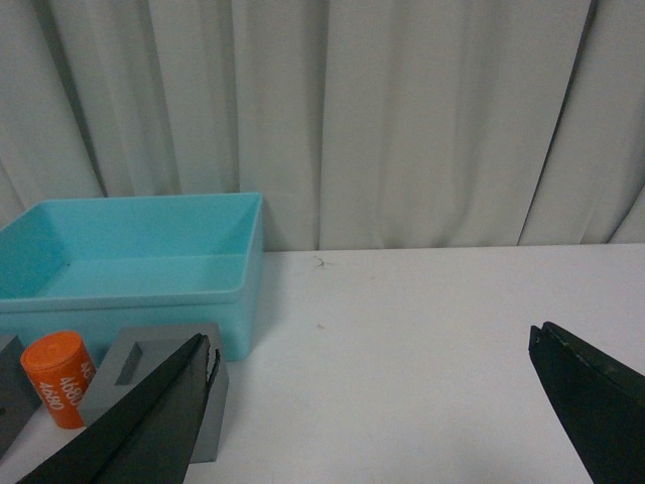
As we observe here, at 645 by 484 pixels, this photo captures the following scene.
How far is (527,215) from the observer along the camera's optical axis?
616mm

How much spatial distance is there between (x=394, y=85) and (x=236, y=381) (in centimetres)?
39.5

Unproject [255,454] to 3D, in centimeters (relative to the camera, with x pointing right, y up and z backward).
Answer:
(-5.9, -18.0, -34.6)

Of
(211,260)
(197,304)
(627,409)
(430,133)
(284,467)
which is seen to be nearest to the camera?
(627,409)

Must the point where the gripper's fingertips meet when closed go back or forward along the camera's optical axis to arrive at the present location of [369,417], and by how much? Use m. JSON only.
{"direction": "forward", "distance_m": 0.277}

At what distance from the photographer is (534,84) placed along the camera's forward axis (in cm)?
49.4

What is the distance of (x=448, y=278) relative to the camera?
22.37 inches

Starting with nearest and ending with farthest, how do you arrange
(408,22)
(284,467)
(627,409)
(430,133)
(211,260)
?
(627,409) < (284,467) < (408,22) < (430,133) < (211,260)

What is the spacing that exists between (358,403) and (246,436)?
109mm

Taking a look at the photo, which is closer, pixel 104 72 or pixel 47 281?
pixel 104 72

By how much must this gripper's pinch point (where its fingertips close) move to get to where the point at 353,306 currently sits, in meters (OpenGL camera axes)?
(0.031, -0.053, -0.417)

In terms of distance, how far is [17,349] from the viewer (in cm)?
35.6

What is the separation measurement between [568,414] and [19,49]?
0.60 m

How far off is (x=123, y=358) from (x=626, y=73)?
637mm

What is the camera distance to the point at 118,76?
470 mm

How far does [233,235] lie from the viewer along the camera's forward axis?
598 mm

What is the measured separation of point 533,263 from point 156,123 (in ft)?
1.88

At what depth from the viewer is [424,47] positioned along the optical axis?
481 millimetres

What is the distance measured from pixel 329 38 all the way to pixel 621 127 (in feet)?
1.32

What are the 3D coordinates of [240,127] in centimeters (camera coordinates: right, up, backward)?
(-10.7, 15.4, -51.8)

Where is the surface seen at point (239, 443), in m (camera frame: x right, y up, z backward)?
(-0.075, -0.175, -0.355)

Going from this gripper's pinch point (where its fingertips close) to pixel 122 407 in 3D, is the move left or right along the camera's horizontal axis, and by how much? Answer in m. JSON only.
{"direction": "left", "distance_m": 0.045}

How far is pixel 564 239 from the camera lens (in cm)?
63.8

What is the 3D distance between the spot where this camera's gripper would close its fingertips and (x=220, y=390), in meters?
0.31

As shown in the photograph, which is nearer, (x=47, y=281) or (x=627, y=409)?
(x=627, y=409)

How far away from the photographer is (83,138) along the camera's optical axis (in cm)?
54.2
